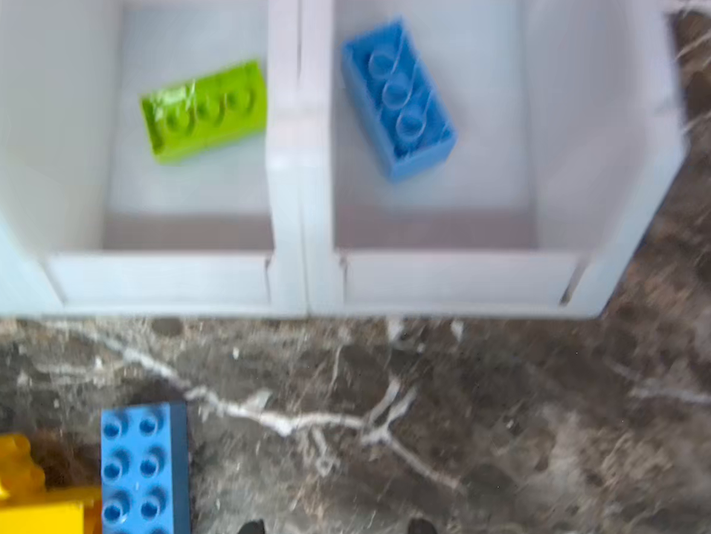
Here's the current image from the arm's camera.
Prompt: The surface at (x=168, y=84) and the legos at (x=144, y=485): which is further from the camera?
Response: the surface at (x=168, y=84)

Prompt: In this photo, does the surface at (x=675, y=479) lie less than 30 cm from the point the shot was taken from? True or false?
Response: true

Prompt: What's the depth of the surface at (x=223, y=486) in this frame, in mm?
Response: 182 mm

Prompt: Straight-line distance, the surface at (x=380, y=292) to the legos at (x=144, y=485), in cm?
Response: 13.0 cm

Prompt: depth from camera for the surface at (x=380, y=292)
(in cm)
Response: 16.6 cm

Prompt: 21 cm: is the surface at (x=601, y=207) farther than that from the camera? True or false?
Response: false

